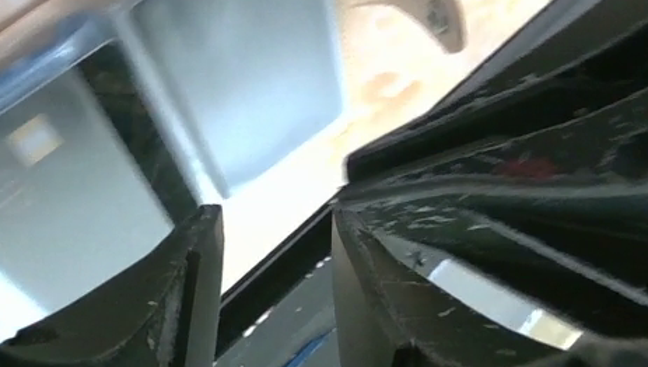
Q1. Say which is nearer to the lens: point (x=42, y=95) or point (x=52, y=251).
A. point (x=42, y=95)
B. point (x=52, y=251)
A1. A

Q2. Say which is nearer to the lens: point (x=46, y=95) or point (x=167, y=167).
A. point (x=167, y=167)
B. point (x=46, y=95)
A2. B

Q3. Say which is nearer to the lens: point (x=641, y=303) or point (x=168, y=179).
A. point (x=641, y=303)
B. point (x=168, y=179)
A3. A

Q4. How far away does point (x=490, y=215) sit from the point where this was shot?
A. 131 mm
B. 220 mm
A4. A

